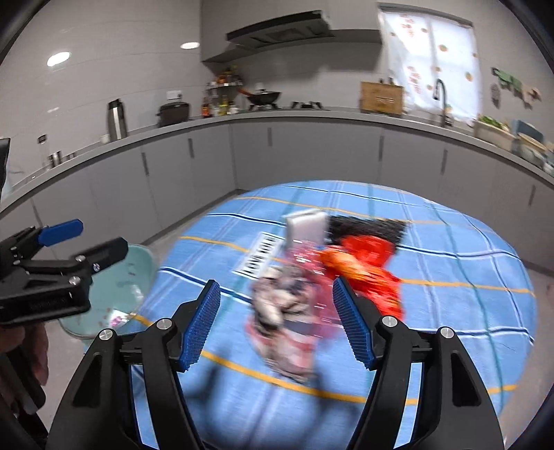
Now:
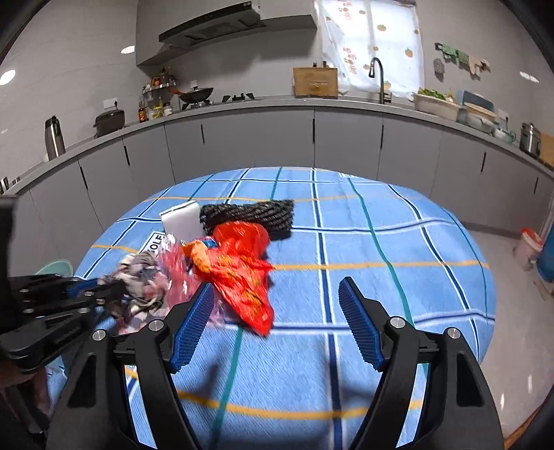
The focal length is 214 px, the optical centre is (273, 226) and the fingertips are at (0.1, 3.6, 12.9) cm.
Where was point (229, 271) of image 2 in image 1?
[381, 280]
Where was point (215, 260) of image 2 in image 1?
[366, 269]
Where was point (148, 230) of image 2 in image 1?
[253, 229]
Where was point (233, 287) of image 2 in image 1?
[382, 295]
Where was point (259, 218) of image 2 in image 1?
[381, 234]
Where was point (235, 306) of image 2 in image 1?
[383, 310]
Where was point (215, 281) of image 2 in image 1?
[363, 288]
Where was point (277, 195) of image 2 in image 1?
[377, 213]
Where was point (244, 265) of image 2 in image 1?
[386, 276]
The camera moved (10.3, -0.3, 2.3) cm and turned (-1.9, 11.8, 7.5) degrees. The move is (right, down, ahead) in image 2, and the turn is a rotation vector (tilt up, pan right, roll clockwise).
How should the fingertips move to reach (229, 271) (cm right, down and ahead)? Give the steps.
Same point in image 1: (381, 280)
Lens distortion: too large to triangulate
Depth: about 17.2 cm
Right of the camera: about -3.7 cm
Down from the camera: about 3.7 cm
Offset = (right, down, depth) - fingertips = (-3.7, 3.7, 17.2) - (0.1, 3.6, 12.9) = (-3.8, 0.1, 4.3) cm
Between the fingers? no
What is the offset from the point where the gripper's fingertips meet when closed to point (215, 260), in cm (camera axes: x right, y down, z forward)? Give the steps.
Same point in image 1: (366, 269)
Lens distortion: too large to triangulate
Depth: about 17.8 cm
Right of the camera: about -5.0 cm
Down from the camera: about 2.9 cm
Offset = (right, down, depth) - fingertips = (-5.0, 2.9, 17.8) - (0.1, 3.6, 12.9) = (-5.1, -0.7, 4.9) cm
Between the fingers? no
